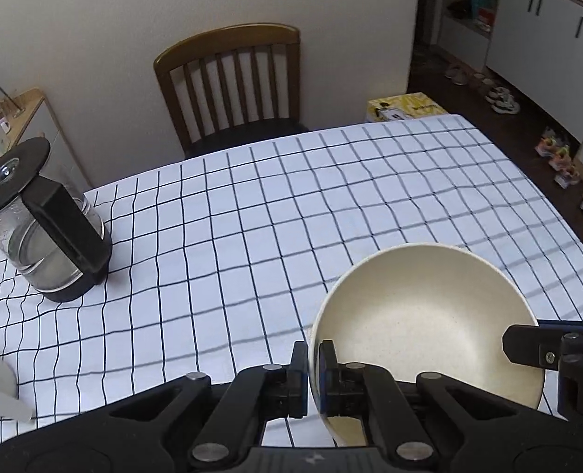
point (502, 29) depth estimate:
175.0 cm
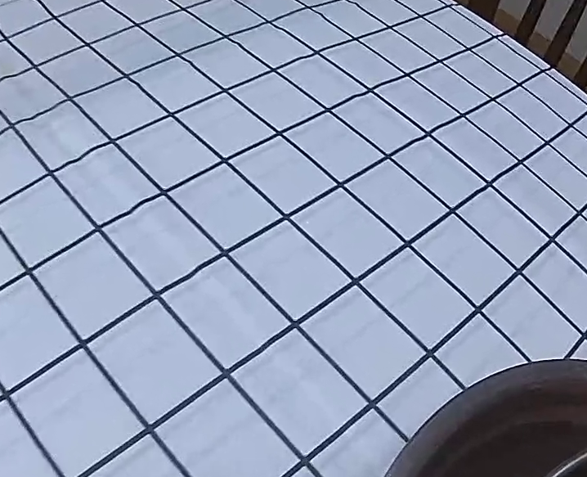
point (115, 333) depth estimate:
24.4 cm
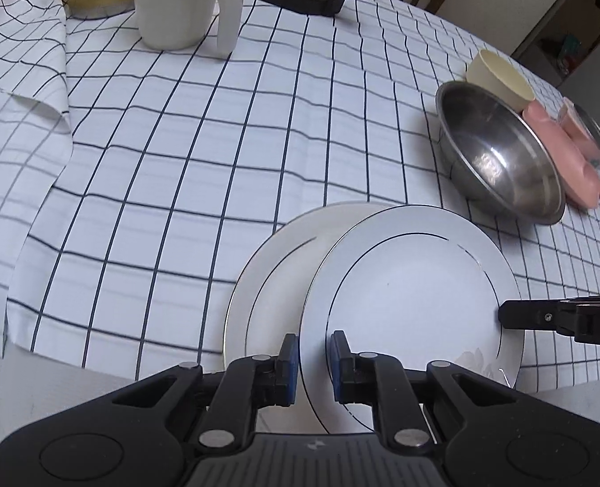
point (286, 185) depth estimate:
25.9 cm
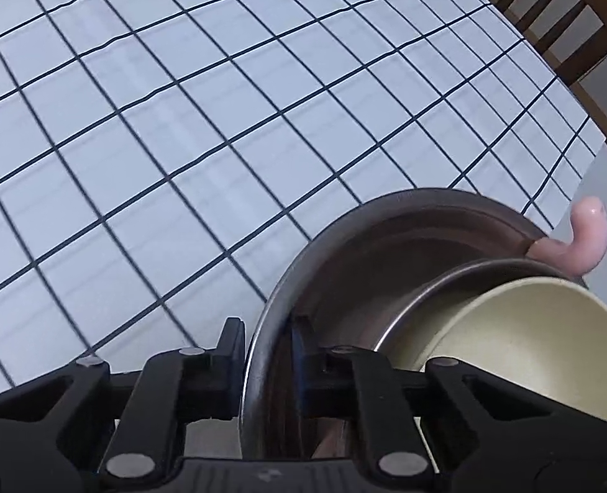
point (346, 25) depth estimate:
29.9 cm
